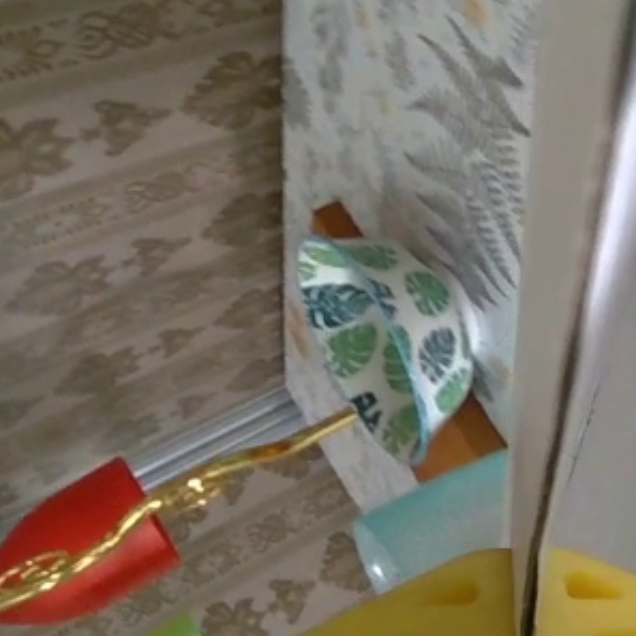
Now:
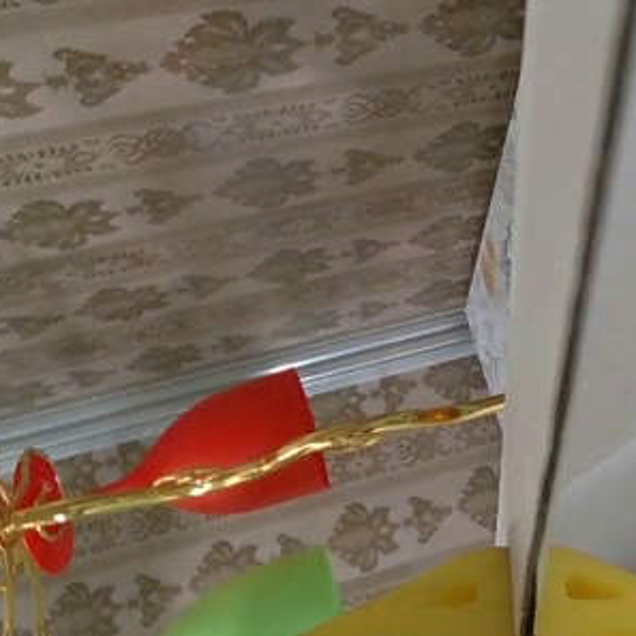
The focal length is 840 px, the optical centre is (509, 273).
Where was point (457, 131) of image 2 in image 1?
[237, 204]
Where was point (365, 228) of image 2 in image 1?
[168, 317]
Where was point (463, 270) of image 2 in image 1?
[275, 346]
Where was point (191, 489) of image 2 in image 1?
[40, 583]
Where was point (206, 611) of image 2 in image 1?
out of view
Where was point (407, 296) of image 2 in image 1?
[226, 383]
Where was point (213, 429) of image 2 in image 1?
[49, 529]
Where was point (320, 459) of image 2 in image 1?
[163, 534]
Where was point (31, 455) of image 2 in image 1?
out of view
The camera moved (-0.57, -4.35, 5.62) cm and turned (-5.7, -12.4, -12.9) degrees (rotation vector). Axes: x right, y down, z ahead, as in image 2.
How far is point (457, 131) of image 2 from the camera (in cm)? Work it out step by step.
Match in image 1: (237, 204)
Lens distortion: small
With the camera's turn undone = (237, 204) rotated by (5.7, 12.4, 12.9) degrees = (454, 86)
Disparity in y = 86 - 131 = -45 px
Pixels from centre = 86 - 273 = -187 px
Depth = (focal length * move down - pixels from centre * move ahead) / disparity = (840 * (-4.35) - (-187) * 5.62) / (-45) = (-3654 - (-1050.94)) / (-45) = -2603.06 / (-45) = 57.8 cm
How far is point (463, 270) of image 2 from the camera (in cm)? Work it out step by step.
Match in image 1: (275, 346)
Lens distortion: small
With the camera's turn undone = (275, 346) rotated by (5.7, 12.4, 12.9) degrees = (461, 229)
Disparity in y = 229 - 270 = -41 px
Pixels from centre = 229 - 273 = -44 px
Depth = (focal length * move down - pixels from centre * move ahead) / disparity = (840 * (-4.35) - (-44) * 5.62) / (-41) = (-3654 - (-247.28)) / (-41) = -3406.72 / (-41) = 83.1 cm
